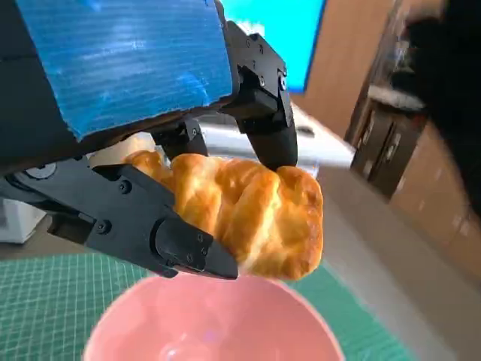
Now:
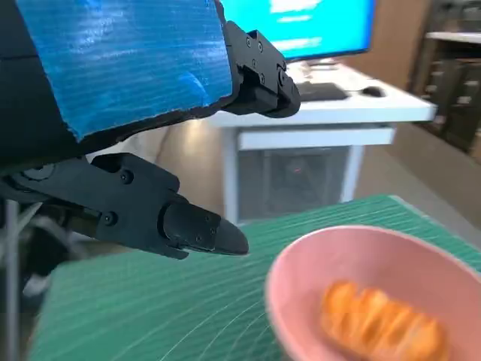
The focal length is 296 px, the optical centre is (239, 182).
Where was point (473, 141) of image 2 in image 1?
[395, 192]
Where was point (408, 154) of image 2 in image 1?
[338, 195]
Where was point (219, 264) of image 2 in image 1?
[85, 290]
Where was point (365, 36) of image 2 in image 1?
[304, 80]
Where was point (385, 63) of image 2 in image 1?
[329, 109]
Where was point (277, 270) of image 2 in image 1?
[119, 307]
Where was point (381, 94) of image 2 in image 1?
[311, 135]
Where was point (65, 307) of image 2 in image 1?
out of view
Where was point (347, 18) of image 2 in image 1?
[289, 60]
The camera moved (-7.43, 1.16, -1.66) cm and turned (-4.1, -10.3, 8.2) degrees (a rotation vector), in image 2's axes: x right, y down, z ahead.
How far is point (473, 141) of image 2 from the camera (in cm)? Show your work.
Match in image 1: (395, 192)
Lens distortion: small
Without the rotation = (395, 192) rotated by (4.1, 10.3, -8.2) degrees = (470, 141)
Parallax in x = 470 - 473 = -3 px, too small to triangulate
Estimated depth ≈ 231.4 cm
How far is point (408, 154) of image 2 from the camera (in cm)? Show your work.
Match in image 1: (338, 195)
Lens distortion: small
Without the rotation = (338, 195) rotated by (4.1, 10.3, -8.2) degrees = (401, 155)
Parallax in x = 401 - 408 = -7 px, too small to triangulate
Estimated depth ≈ 248.6 cm
